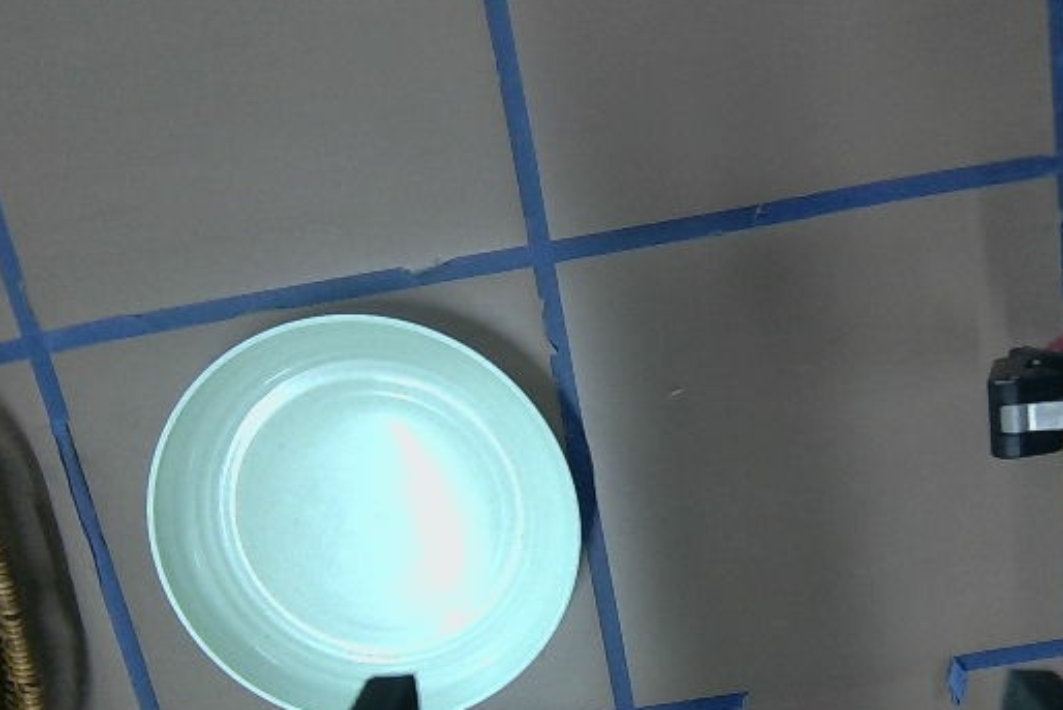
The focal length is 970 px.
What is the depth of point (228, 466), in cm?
45.0
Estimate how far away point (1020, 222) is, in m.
0.438
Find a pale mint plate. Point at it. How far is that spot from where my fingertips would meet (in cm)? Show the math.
Where the fingertips would meet: at (709, 698), depth ≈ 15.9 cm
Pale mint plate: at (362, 497), depth ≈ 46.0 cm
Ahead = object depth − fingertip depth = 46.0 − 15.9 = 30.1 cm
Right of the fingertips ≈ -14.3 cm
Down from the fingertips ≈ -2.2 cm
Straight-line distance = √(ahead² + right² + down²) = √(30.1² + (-14.3)² + (-2.2)²) = 33.4 cm
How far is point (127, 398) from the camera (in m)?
0.451
